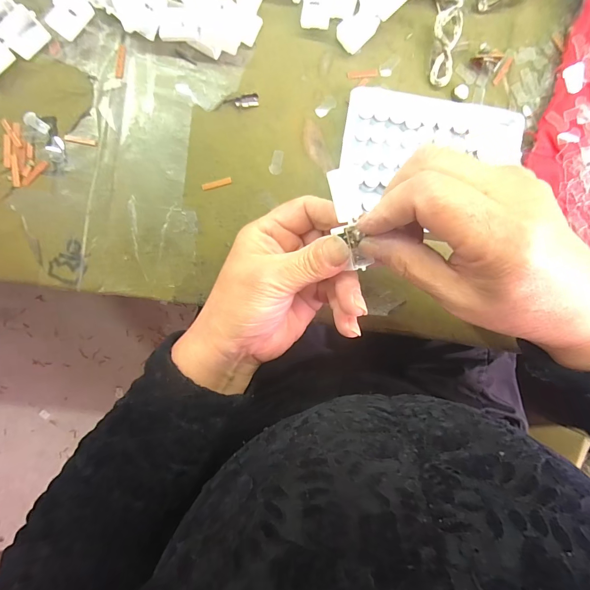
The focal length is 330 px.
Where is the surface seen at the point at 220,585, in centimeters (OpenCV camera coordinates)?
(-2.9, 11.2, 12.9)

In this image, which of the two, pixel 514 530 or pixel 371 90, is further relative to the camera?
pixel 371 90

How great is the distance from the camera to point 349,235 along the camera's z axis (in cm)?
18.6

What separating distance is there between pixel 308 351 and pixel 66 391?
0.937m

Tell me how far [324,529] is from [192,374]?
11.7 cm

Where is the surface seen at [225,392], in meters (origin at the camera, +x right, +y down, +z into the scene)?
(-0.048, 0.068, 0.231)

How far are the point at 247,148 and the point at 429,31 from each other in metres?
0.159

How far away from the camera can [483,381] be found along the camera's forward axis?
35.4 centimetres

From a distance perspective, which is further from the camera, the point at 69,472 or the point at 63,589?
the point at 69,472

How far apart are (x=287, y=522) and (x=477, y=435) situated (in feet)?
0.345

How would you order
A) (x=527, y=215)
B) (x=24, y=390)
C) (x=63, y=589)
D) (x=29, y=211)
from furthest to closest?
(x=24, y=390), (x=29, y=211), (x=63, y=589), (x=527, y=215)

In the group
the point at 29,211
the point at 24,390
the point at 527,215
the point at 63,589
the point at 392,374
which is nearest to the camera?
the point at 527,215

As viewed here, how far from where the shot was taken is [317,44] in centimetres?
24.3

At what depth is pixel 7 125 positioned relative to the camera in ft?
0.757

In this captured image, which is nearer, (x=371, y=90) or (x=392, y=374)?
(x=371, y=90)

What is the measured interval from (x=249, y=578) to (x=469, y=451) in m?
0.111

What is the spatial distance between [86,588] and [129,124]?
29.2 centimetres

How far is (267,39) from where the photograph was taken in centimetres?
24.1

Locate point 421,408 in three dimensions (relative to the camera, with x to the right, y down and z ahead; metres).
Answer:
(0.073, 0.066, 0.194)

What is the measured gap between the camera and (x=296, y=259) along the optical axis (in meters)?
0.187

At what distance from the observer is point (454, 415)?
0.186 meters

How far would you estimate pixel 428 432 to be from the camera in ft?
0.572

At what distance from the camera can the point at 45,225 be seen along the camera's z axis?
0.238 metres
